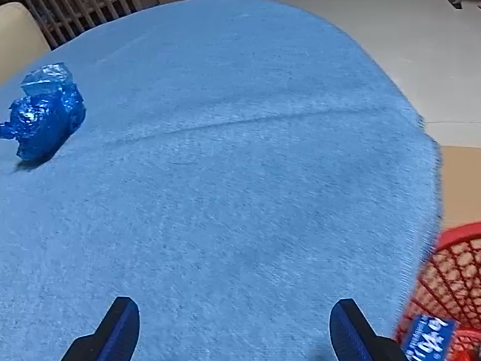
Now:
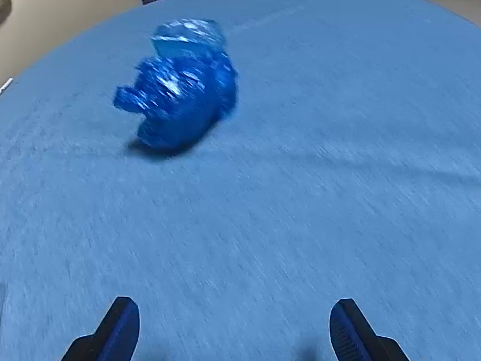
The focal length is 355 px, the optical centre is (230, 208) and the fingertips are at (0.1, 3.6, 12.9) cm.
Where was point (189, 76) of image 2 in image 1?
[40, 106]
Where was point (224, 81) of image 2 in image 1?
[70, 104]
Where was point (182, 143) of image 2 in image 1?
[44, 153]
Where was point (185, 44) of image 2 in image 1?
[42, 84]
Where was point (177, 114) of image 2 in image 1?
[34, 133]
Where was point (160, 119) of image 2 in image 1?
[24, 139]
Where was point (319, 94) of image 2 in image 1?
[137, 96]
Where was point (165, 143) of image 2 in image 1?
[32, 155]
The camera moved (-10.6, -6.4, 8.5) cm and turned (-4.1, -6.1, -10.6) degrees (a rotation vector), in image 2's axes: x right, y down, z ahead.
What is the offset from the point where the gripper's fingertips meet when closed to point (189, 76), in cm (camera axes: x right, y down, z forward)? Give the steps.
Match in image 1: (40, 106)
Lens distortion: too large to triangulate
Estimated depth: about 23.7 cm
Right of the camera: about -2.9 cm
Down from the camera: about -9.3 cm
From the fingertips = (right, down, depth) - fingertips = (-2.9, -9.3, 23.7) - (0.1, 3.6, 12.9) = (-3.0, -12.9, 10.8) cm
Between the fingers? no
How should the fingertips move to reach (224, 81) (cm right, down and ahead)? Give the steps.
Match in image 1: (70, 104)
Lens distortion: too large to triangulate
Estimated depth: about 26.4 cm
Right of the camera: about -0.5 cm
Down from the camera: about -9.8 cm
From the fingertips = (right, down, depth) - fingertips = (-0.5, -9.8, 26.4) - (0.1, 3.6, 12.9) = (-0.6, -13.4, 13.5) cm
Between the fingers? no
